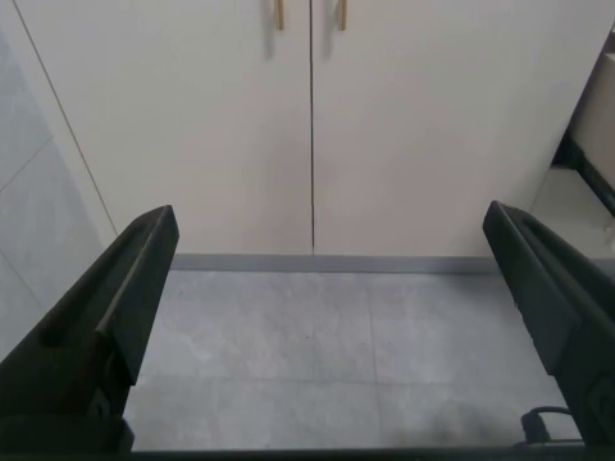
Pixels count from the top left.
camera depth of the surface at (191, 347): 84.7 cm
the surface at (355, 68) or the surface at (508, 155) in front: the surface at (355, 68)
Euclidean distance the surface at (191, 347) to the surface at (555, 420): 70.2 cm
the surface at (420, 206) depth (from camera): 78.4 cm
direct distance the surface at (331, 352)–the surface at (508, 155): 49.4 cm
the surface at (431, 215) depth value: 80.0 cm
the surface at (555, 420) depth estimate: 73.1 cm
